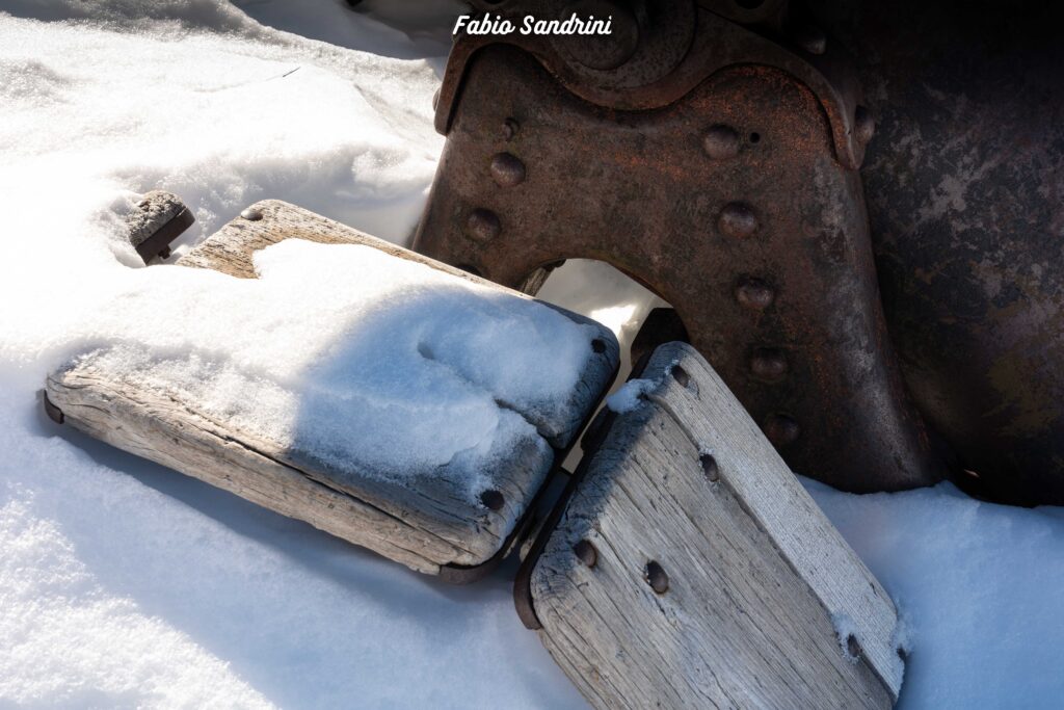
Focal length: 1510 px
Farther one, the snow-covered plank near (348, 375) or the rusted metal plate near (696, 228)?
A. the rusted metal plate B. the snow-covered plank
A
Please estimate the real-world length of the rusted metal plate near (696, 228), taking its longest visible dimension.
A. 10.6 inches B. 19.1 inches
B
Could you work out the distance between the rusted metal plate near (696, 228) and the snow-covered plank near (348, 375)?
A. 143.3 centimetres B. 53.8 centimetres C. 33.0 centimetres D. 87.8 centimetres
C
